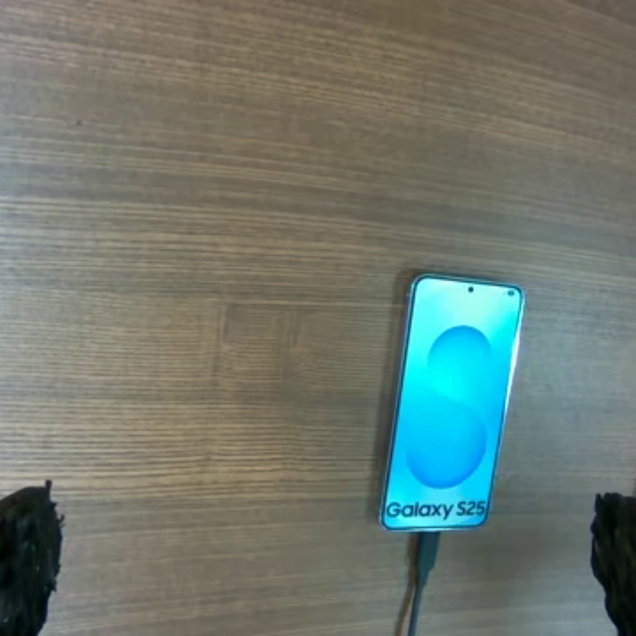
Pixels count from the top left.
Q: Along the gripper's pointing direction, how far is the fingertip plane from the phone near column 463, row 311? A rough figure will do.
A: 22 cm
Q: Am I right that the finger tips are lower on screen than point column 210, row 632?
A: no
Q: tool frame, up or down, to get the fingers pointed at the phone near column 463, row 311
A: down
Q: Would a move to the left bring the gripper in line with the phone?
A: no
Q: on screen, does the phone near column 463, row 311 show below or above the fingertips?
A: above
